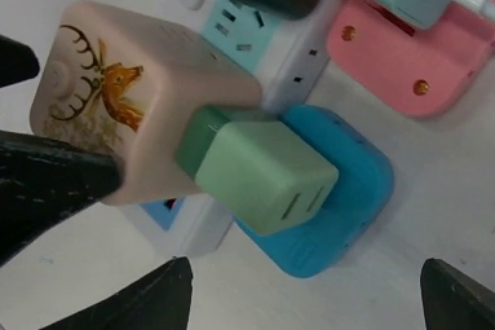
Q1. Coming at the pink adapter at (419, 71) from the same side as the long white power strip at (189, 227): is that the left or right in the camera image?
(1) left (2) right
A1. 1

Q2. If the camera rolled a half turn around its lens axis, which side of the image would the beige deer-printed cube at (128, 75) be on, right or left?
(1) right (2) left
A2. 1

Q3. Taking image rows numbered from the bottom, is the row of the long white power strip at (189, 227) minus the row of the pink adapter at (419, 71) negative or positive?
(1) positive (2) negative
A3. 2

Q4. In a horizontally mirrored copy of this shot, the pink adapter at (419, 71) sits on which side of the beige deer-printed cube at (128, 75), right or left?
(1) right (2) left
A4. 2

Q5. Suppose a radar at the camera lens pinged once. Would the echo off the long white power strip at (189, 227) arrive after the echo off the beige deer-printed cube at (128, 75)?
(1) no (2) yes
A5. 2

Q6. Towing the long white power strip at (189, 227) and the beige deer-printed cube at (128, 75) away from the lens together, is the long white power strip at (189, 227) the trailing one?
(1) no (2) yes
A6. 1

